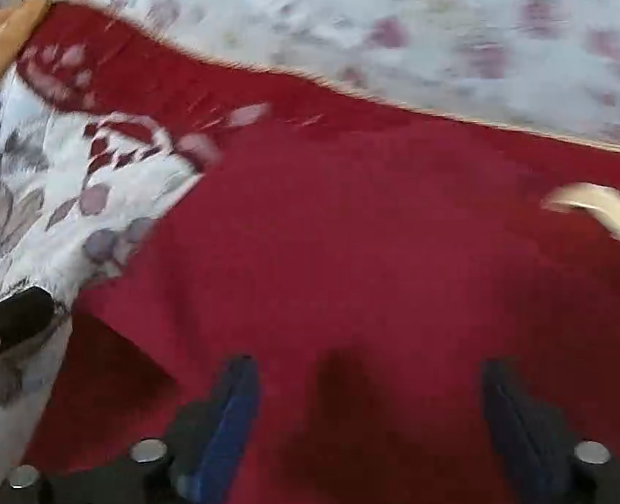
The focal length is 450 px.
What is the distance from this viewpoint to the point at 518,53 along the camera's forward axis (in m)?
0.254

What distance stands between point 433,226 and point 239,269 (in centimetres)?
8.4

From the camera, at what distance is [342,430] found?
14.7 cm

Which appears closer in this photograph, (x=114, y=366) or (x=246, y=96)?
(x=114, y=366)

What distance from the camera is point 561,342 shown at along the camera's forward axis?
150 mm

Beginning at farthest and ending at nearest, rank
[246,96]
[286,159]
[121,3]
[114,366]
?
[121,3] > [246,96] > [286,159] > [114,366]

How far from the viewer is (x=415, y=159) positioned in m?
0.216

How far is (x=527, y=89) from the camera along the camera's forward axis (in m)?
0.264

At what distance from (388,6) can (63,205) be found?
0.290 m

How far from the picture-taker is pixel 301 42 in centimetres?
35.6

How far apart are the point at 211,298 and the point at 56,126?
1.112ft

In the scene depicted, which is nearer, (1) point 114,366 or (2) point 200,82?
(1) point 114,366

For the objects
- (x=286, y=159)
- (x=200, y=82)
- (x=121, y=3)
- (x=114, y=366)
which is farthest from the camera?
(x=121, y=3)

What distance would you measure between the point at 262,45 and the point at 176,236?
25.8cm

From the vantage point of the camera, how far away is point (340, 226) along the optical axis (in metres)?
0.190

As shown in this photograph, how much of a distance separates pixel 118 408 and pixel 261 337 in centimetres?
7.2

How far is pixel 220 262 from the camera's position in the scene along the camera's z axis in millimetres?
188

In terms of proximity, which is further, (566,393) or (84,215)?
(84,215)

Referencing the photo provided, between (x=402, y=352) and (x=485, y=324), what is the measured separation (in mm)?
34

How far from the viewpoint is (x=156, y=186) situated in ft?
0.937

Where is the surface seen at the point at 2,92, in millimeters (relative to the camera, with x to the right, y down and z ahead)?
(-328, -161, 371)

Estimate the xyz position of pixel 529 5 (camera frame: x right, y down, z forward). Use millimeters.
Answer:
(137, -161, 234)

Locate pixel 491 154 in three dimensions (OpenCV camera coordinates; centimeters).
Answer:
(10.2, -5.5, 23.5)
